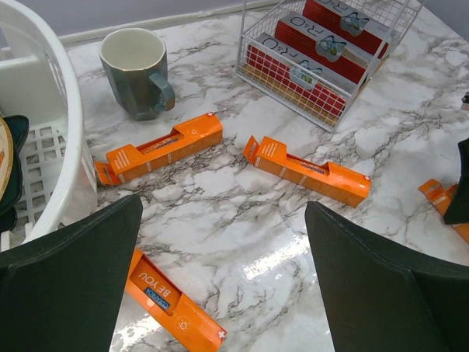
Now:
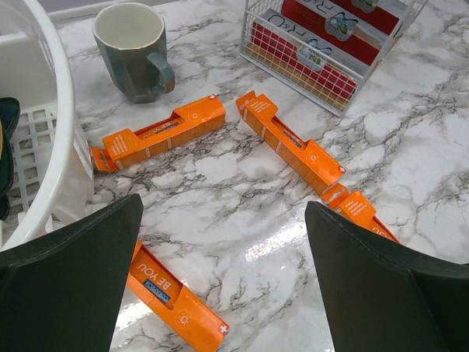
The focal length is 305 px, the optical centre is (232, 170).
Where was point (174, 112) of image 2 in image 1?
[174, 128]
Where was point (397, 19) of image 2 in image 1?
[380, 41]
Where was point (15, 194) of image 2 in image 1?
[21, 207]
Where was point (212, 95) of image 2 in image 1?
[210, 113]
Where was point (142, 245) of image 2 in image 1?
[143, 255]
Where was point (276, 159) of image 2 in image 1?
[272, 173]
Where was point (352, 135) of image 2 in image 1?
[343, 149]
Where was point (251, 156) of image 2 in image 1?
[248, 170]
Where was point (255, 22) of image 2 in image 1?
[250, 45]
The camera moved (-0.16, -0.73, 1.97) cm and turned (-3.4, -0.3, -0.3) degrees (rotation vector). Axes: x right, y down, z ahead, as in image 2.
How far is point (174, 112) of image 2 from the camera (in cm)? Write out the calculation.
In image 1: (174, 128)
Lens distortion: small
With the camera's turn undone = (174, 128) rotated by (3.4, 0.3, 0.3) degrees = (175, 109)
Disparity in y = 109 - 112 = -3 px, too small to triangulate
Depth ~ 40.2 cm
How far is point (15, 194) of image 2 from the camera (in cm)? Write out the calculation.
In image 1: (21, 207)
Lens distortion: small
With the camera's turn undone = (21, 207) rotated by (3.4, 0.3, 0.3) degrees = (24, 188)
Disparity in x = 24 - 15 = 9 px, too small to triangulate
Depth ~ 36.1 cm
